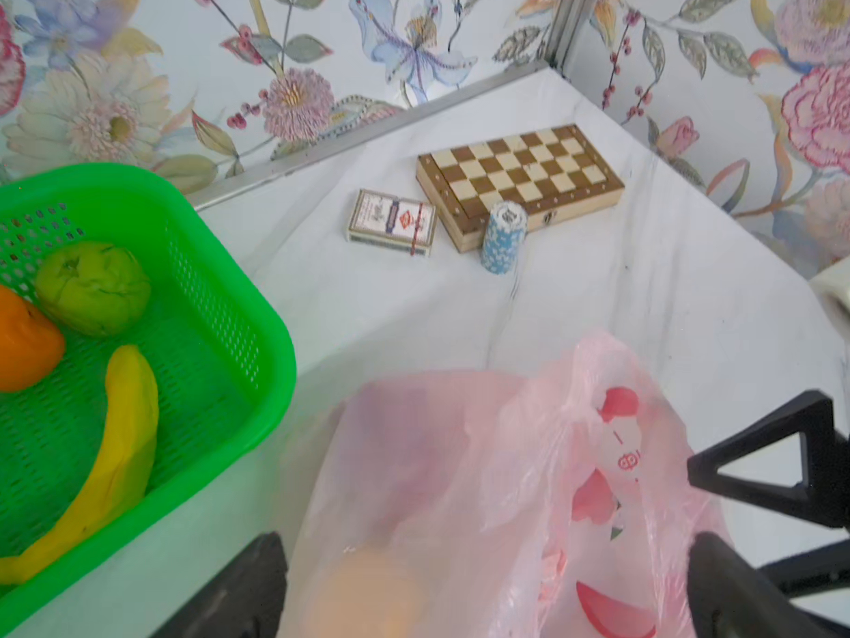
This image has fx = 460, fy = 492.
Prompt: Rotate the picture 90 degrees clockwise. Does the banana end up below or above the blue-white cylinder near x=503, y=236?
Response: above

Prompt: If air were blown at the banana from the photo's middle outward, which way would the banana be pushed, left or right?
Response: left

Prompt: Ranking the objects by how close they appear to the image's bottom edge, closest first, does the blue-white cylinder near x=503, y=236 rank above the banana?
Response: no

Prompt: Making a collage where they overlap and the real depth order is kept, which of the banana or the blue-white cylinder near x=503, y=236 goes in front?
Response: the banana

